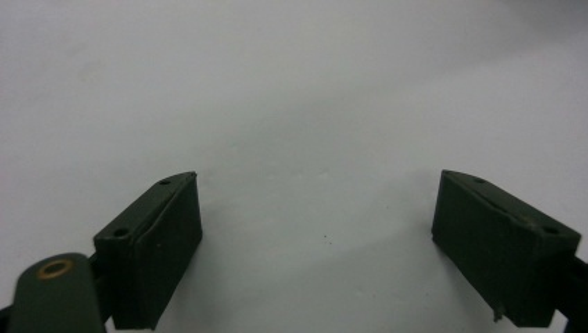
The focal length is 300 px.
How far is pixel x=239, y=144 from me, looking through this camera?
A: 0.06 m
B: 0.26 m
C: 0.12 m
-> C
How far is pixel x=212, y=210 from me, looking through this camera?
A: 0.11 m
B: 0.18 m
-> A
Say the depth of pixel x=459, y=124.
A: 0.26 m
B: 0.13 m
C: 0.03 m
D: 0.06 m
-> B
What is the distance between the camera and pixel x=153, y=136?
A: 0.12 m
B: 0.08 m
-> A
